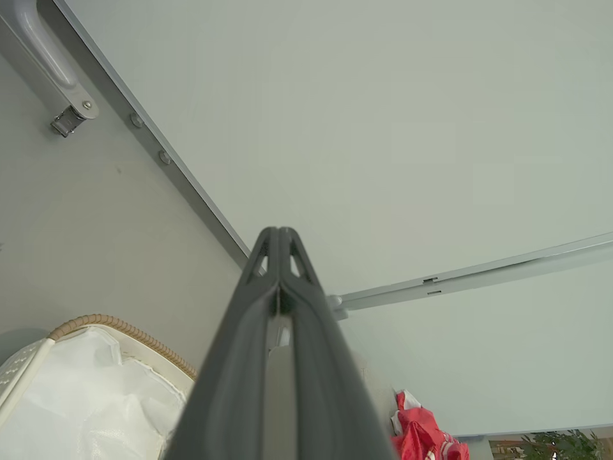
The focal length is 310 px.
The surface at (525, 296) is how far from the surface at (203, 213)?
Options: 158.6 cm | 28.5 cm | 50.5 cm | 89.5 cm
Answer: 89.5 cm
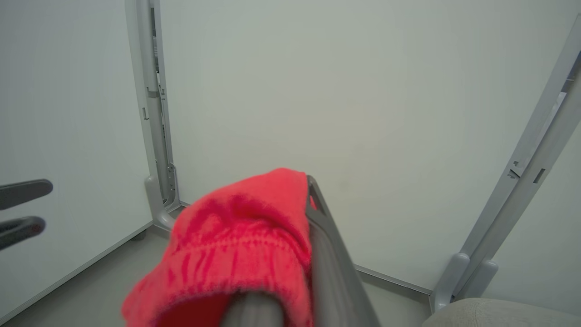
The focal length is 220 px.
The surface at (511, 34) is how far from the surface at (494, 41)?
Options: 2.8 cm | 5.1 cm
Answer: 2.8 cm
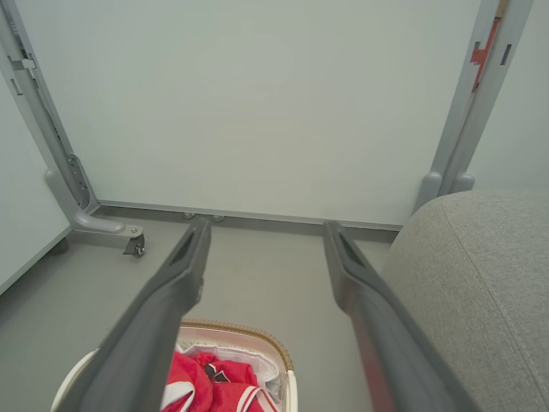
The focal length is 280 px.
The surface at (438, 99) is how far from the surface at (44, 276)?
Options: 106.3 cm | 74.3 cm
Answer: 106.3 cm
